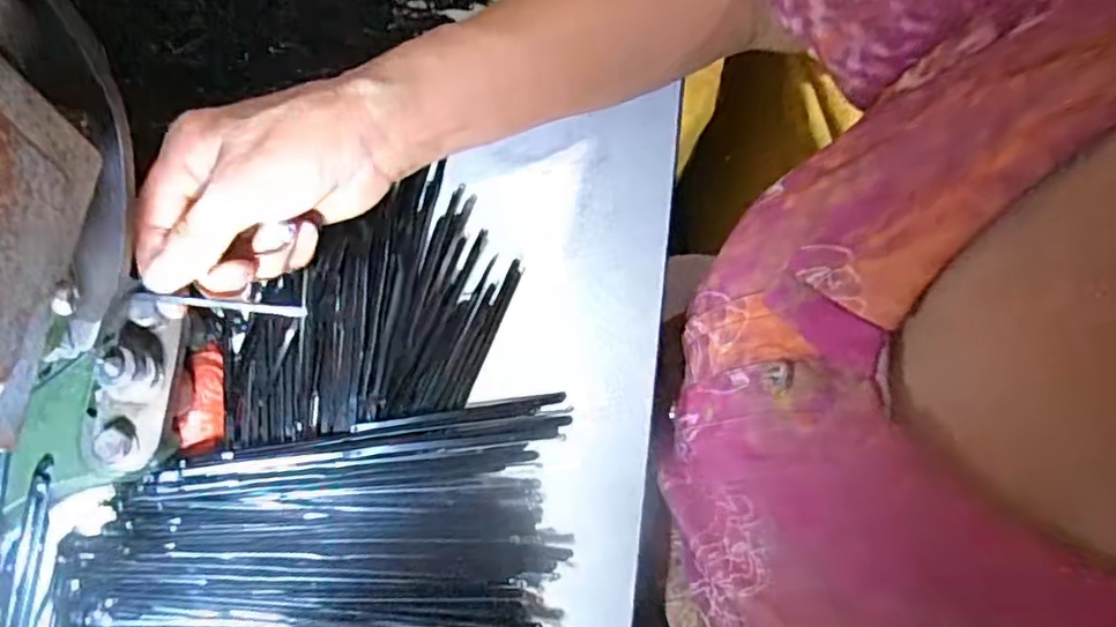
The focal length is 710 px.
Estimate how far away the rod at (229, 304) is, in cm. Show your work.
Edge pixels: (130, 299), (307, 312)
Real span ≈ 7.4 cm
Span in the image = √((307 − 130)² + (312 − 299)²) = 177 px
Depth = focal length × real span / span in the image = 710 × 7.4 / 177 = 29.7 cm
